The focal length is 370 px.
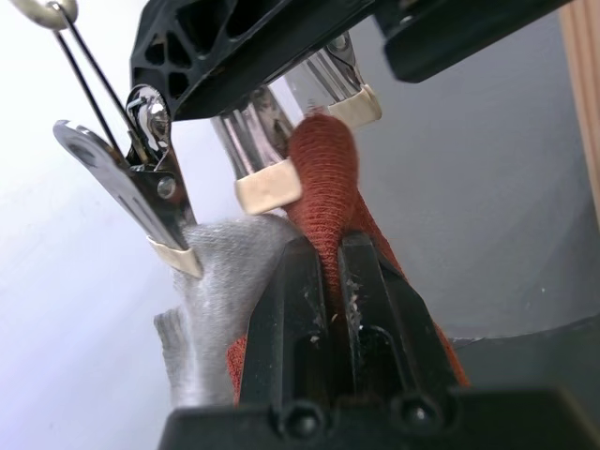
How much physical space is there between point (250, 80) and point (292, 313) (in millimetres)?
46

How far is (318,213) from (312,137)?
20 mm

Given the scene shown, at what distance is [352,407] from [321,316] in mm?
18

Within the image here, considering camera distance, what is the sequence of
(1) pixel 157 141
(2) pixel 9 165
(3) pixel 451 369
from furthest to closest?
(2) pixel 9 165
(1) pixel 157 141
(3) pixel 451 369

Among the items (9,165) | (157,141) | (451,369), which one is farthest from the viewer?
(9,165)

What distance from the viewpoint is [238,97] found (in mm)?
78

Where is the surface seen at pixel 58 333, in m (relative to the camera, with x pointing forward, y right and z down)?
(0.612, -0.417, 0.190)

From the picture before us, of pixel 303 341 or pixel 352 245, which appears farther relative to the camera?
pixel 352 245

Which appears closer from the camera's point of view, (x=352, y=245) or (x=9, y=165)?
(x=352, y=245)

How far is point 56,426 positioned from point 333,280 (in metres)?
0.76

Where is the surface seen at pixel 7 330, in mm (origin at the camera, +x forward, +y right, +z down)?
(577, -475, 175)

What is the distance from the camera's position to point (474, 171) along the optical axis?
650 mm

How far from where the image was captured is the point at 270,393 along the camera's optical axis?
0.06 m

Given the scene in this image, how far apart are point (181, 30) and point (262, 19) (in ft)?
0.06

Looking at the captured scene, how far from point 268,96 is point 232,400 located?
8.1 cm

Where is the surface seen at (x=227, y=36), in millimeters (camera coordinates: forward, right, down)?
(65, -13, -33)

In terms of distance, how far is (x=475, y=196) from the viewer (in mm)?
673

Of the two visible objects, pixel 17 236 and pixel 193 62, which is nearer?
pixel 193 62

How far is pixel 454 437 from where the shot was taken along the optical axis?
0.151 feet

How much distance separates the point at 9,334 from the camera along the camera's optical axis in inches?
22.74

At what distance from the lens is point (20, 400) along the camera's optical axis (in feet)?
1.93

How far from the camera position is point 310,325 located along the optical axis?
0.213 feet

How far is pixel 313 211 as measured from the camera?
93mm
